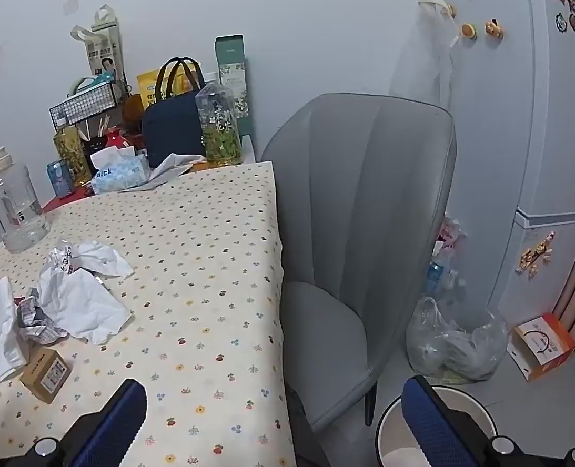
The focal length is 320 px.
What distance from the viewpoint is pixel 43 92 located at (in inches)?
35.78

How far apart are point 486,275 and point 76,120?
4.931 feet

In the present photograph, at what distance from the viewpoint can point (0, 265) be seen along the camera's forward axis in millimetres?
481

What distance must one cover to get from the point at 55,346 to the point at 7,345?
6.2cm

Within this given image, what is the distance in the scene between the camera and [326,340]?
25.25 inches

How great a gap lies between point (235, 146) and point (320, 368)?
1.731 feet

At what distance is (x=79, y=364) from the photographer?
25.9 cm

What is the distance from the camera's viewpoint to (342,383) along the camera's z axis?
1.795 ft

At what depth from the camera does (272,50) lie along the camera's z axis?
39.41 inches

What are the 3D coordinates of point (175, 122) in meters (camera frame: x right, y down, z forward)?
(-0.277, -0.291, 0.758)

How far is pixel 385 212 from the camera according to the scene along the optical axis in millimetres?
586

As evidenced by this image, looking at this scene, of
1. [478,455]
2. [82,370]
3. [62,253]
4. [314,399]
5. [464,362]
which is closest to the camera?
[478,455]

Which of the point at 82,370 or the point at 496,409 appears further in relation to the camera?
the point at 496,409

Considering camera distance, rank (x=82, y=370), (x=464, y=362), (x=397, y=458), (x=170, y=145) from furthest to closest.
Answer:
1. (x=464, y=362)
2. (x=170, y=145)
3. (x=397, y=458)
4. (x=82, y=370)

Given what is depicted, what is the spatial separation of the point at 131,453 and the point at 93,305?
177 mm

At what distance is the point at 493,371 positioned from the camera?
0.878m

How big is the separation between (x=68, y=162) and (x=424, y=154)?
966mm

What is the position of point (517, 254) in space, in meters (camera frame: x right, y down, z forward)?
(0.714, 0.033, 0.818)

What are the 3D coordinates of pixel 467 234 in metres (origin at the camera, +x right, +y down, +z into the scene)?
(0.672, -0.019, 1.078)

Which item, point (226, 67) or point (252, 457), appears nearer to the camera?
point (252, 457)

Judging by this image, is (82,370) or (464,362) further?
(464,362)

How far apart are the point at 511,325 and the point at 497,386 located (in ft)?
0.809

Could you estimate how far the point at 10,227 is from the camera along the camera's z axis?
0.497 m
